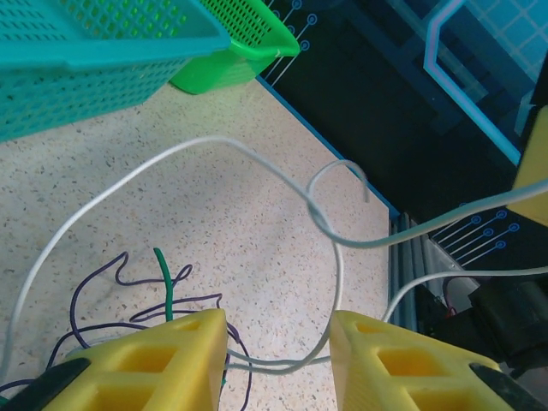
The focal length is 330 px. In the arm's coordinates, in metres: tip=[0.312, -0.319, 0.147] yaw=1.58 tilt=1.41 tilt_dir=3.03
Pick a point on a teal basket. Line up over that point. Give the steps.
Teal basket: pixel (80, 59)
Going straight down, the gripper lands: below the picture
Offset right in the picture ≈ -0.101 m
Offset up in the picture ≈ 0.113 m
Picture right, in the arm's axes = (cos(yaw), sin(yaw)) = (cos(1.58), sin(1.58)) = (-0.009, 1.000)
Picture up, in the arm's axes = (-sin(yaw), cos(yaw)) = (-1.000, -0.009)
Move = offset right × picture right + offset up × picture up = -0.101 × (-0.009, 1.000) + 0.113 × (-1.000, -0.009) = (-0.112, -0.102) m
New position = tip + move = (0.312, -0.319) + (-0.112, -0.102) = (0.200, -0.421) m
Length of the move = √((-0.112)² + (-0.102)²) = 0.151 m
Lined up already (within 0.02 m)? 0.151 ≥ 0.02, so no
